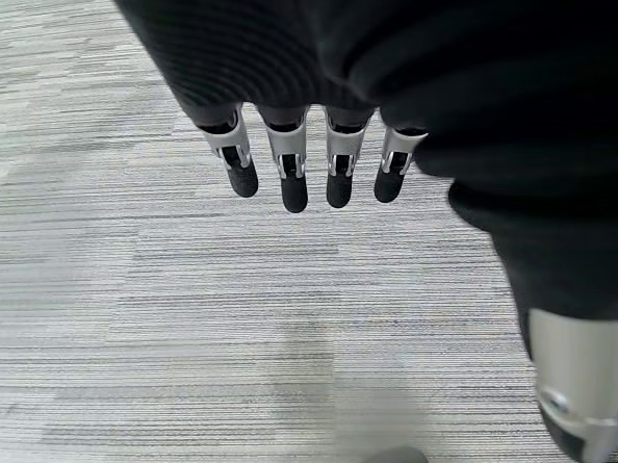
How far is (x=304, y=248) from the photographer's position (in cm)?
62.5

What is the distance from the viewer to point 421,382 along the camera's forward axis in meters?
0.486

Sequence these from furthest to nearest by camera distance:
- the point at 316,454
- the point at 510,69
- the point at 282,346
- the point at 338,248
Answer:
the point at 338,248, the point at 282,346, the point at 316,454, the point at 510,69

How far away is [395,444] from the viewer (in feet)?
1.467

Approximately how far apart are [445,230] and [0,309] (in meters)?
0.850

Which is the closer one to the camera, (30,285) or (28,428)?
(28,428)

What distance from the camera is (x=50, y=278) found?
64.1 cm

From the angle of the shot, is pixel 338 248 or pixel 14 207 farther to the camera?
pixel 14 207

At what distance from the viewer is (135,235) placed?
2.224 ft

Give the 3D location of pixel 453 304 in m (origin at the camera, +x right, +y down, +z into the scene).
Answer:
(0.244, 0.124, 0.544)

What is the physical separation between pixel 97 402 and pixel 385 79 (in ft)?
2.109

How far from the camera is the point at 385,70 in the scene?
6.2 centimetres

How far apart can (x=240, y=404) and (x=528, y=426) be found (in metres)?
0.418

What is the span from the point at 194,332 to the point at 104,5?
4.300 ft

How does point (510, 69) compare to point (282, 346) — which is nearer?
point (510, 69)

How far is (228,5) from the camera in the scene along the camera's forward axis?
61mm

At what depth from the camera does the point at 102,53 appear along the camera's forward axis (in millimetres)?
1054

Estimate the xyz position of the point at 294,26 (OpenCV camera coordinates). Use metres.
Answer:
(-0.003, -0.039, 0.064)

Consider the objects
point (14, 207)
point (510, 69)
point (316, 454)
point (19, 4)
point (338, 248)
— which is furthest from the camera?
point (19, 4)

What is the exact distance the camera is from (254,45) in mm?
69

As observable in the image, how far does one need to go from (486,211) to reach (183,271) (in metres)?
0.626

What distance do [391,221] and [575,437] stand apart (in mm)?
578

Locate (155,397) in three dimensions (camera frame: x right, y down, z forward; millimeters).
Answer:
(-241, 262, 509)
